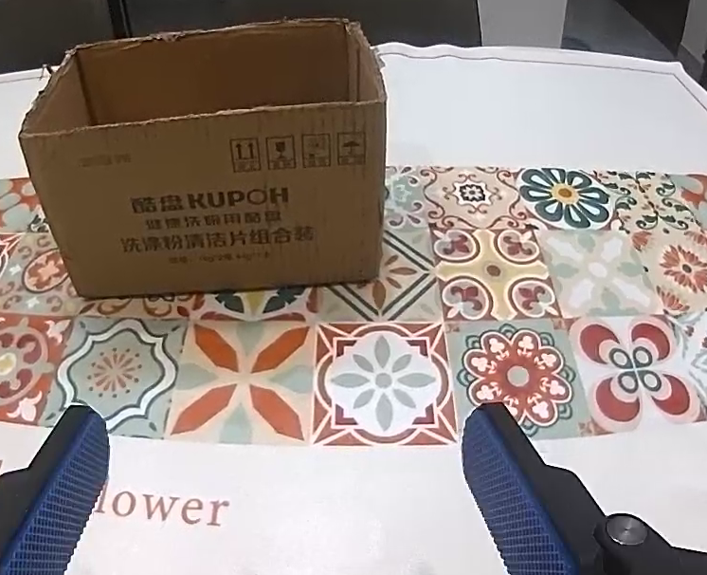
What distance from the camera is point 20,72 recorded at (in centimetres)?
77.3

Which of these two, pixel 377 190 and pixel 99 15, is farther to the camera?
pixel 99 15

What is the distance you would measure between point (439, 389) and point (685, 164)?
420 mm

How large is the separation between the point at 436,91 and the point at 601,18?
2947mm

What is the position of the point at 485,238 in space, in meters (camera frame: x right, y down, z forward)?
(0.111, -0.040, 0.479)

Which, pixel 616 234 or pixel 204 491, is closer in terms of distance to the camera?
pixel 204 491

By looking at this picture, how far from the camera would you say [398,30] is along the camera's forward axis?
2.589 ft

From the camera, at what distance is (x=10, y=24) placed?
737 mm

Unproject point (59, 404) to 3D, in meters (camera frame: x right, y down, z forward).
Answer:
(-0.199, 0.083, 0.359)

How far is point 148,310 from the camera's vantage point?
0.421m

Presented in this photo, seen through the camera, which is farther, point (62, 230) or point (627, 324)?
point (627, 324)

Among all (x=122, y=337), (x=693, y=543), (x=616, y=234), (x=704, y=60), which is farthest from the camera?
(x=704, y=60)

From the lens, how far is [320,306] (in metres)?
0.428

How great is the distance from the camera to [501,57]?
0.742 m

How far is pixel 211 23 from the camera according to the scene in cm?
265.6

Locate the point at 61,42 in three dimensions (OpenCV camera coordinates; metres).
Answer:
(-0.444, -0.377, 0.762)

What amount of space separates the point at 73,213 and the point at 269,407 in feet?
0.606

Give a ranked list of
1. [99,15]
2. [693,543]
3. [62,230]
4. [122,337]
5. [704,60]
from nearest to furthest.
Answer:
[693,543], [62,230], [122,337], [99,15], [704,60]

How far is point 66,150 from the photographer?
1.062 feet

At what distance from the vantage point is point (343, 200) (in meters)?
0.379

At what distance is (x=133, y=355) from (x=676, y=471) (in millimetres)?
380

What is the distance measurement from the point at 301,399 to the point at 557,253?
0.806 feet

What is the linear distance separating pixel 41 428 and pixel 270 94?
32.0cm
